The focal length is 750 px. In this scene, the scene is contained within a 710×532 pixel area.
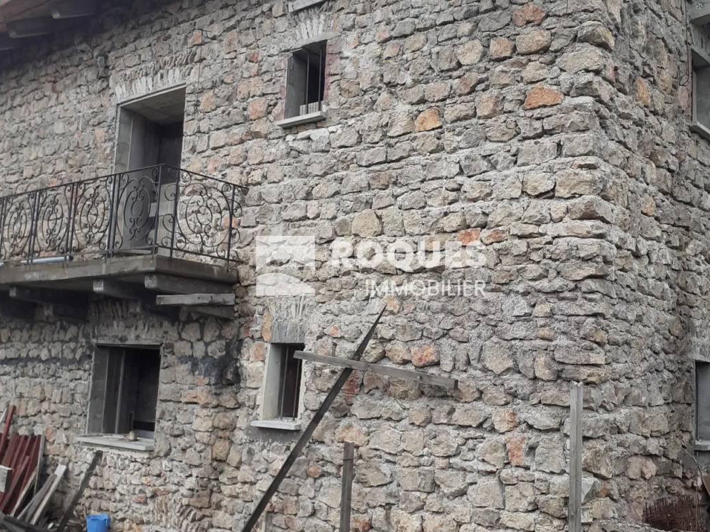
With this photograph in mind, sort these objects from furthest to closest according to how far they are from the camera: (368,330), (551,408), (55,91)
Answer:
(55,91) → (368,330) → (551,408)

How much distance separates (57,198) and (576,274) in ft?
20.9

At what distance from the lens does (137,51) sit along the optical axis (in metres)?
8.51

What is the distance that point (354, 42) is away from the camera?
668 cm

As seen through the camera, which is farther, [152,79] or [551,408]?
[152,79]

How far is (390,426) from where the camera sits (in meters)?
5.93

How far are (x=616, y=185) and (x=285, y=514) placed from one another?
12.6 feet

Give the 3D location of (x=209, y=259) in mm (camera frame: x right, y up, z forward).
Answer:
(-1443, 67, 7426)

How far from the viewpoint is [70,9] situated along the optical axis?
347 inches

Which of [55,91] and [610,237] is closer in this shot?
[610,237]

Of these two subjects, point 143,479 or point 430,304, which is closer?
point 430,304

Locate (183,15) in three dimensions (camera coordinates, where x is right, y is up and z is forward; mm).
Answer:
(-1857, 2710, 8124)

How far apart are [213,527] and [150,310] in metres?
2.20

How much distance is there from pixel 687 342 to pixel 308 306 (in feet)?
10.8

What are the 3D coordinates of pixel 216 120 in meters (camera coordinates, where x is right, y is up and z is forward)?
(-1.41, 1.48, 7.66)

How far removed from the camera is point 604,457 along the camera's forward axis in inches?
205

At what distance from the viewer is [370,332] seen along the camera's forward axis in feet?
19.9

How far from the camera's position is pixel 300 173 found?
6.88 metres

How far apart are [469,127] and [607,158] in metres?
1.07

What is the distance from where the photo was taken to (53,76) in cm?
947

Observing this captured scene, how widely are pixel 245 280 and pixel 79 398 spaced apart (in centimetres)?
277

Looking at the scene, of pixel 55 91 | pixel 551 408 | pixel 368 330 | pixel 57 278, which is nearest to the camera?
pixel 551 408

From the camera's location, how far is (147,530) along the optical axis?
7.37 meters
